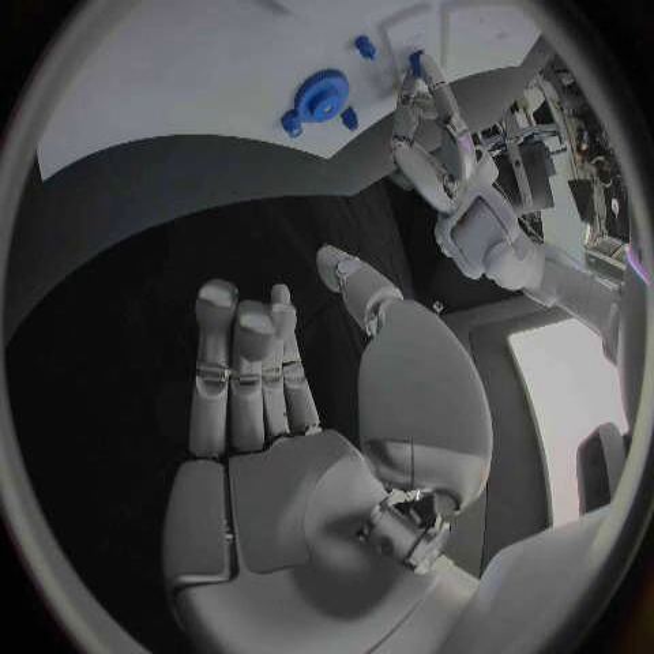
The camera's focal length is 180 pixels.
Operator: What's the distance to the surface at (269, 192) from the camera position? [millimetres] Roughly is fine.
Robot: The scene depth at the surface at (269, 192) is 338 mm.
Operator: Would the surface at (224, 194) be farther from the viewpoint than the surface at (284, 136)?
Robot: yep
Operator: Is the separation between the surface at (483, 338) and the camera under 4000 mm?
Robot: yep
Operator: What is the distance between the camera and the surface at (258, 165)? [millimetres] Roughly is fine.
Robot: From the viewpoint of this photo, the surface at (258, 165) is 226 mm away.
